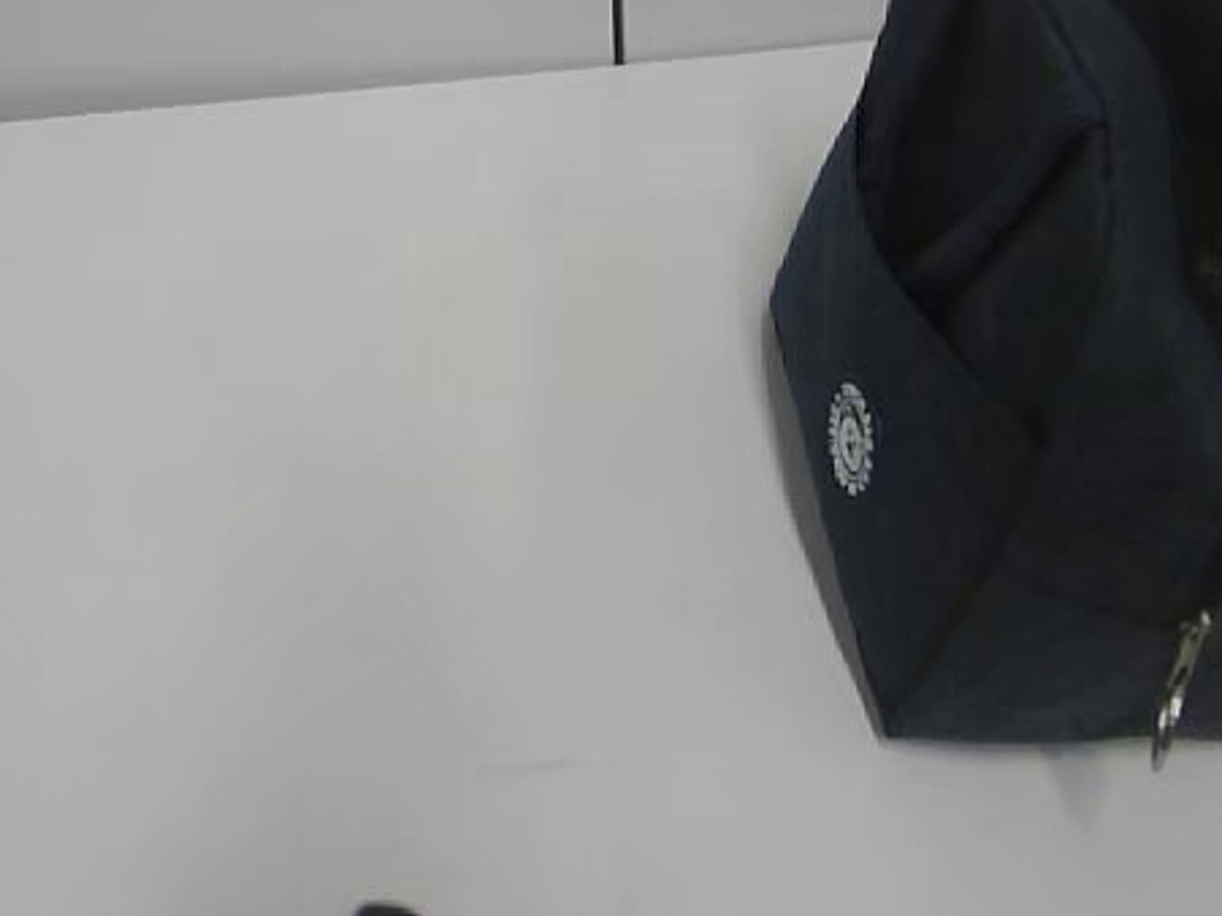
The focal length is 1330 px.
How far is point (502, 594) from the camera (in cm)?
44.1
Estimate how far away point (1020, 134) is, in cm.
35.9
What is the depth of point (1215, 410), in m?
0.313
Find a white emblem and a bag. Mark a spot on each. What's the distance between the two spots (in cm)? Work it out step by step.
White emblem: at (849, 415), depth ~ 42.4 cm
Bag: at (1101, 299), depth ~ 31.5 cm
Offset across the image ~ 5.0 cm
Depth offset = 42.4 - 31.5 = 10.9 cm
Total distance = sqrt(offset across the image**2 + depth offset**2) = sqrt(5.0**2 + 10.9**2) = 12.0 cm
